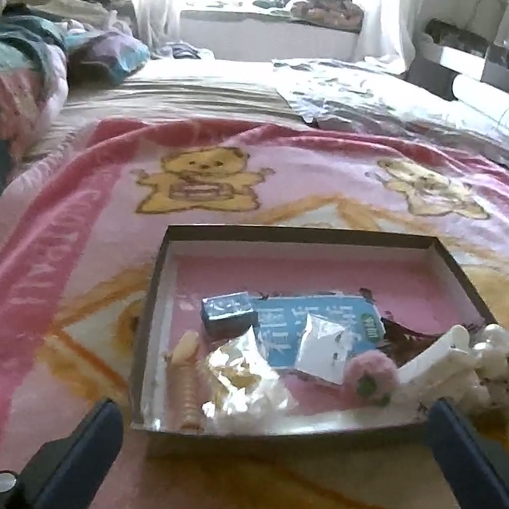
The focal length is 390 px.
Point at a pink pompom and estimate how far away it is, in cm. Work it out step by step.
Pixel: (372, 373)
Edge pixels: (360, 398), (382, 353)
Span in the image = sqrt((382 - 360)^2 + (398 - 353)^2) = 50 px
True span: about 3.7 cm
Depth = focal length * true span / span in the image = 390 * 3.7 / 50 = 28.9 cm
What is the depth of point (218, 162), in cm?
57.6
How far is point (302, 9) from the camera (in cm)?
218.3
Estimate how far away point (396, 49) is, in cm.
220.6
